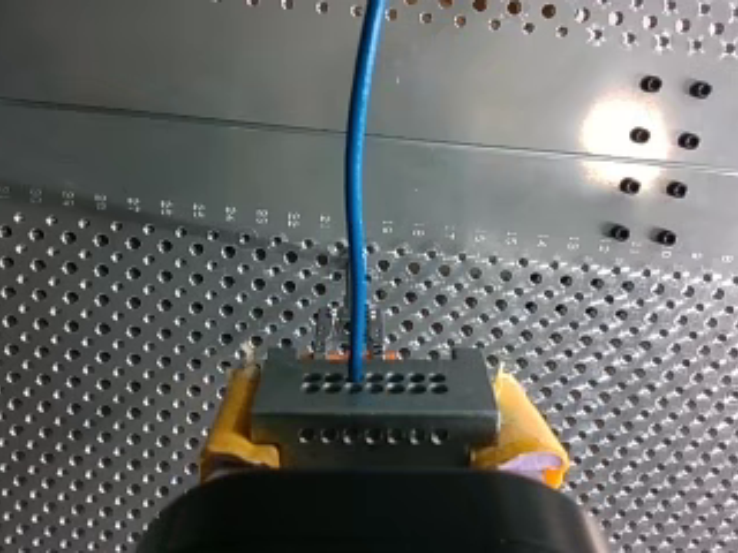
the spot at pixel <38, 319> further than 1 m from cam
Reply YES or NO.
NO

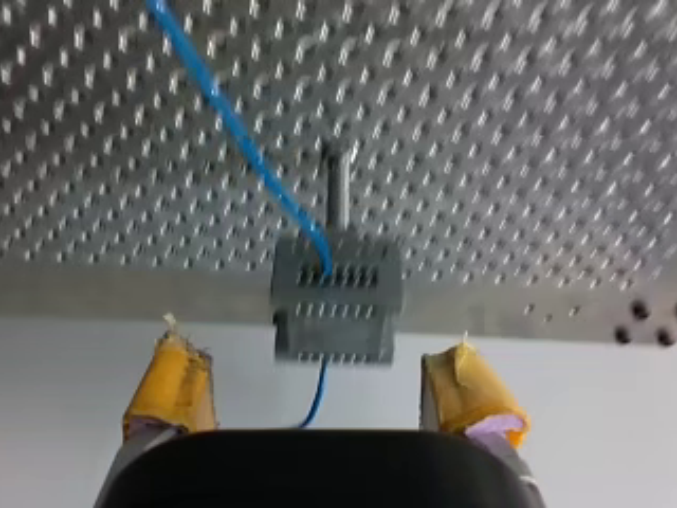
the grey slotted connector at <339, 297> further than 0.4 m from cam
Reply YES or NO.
NO

